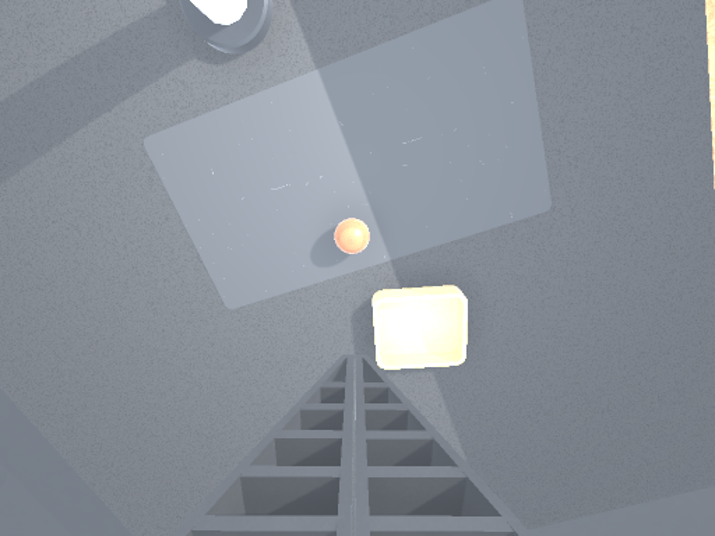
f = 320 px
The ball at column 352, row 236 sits 0.362 m from the camera.
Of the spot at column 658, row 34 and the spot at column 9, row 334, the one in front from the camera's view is the spot at column 658, row 34.
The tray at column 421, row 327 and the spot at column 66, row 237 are 0.488 m apart.
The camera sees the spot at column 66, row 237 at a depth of 0.414 m.
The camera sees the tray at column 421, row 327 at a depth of 0.442 m.
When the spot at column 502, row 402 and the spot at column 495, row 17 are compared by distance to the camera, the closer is the spot at column 495, row 17.
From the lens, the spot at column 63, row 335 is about 0.460 m away.
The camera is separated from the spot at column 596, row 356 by 0.455 m.
